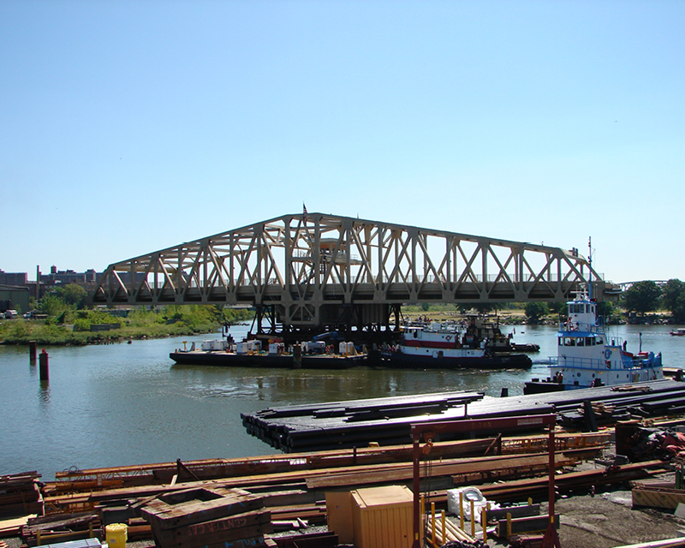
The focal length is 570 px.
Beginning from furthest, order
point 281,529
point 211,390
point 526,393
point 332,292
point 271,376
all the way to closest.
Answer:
point 332,292 → point 271,376 → point 211,390 → point 526,393 → point 281,529

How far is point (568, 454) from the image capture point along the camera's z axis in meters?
16.3

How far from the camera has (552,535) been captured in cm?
866

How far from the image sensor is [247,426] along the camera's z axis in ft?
80.7

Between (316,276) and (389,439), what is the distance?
144ft

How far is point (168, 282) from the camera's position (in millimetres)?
76438

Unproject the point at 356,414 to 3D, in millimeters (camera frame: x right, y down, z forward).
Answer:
(549, 5470, 22094)

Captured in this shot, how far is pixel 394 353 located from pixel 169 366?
2258 cm

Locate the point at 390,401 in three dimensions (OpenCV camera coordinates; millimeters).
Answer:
(2136, 5615, 25125)

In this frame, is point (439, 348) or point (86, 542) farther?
point (439, 348)

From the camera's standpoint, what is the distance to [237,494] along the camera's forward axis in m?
9.50

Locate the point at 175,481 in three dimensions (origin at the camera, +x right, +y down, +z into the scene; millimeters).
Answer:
(-4167, 5169, 14164)

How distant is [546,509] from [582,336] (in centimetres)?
2163

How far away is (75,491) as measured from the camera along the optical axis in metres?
14.3

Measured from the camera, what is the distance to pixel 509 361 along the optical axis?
4891cm

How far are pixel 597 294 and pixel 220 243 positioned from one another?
4293 cm

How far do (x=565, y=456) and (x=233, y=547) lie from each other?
434 inches

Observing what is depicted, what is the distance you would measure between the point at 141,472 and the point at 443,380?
100 ft

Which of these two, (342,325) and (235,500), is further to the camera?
(342,325)

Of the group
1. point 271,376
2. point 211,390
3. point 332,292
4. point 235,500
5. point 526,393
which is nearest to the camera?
point 235,500

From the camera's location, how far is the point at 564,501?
1311 centimetres

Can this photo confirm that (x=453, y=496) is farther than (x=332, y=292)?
No

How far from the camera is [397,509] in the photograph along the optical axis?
9312 millimetres
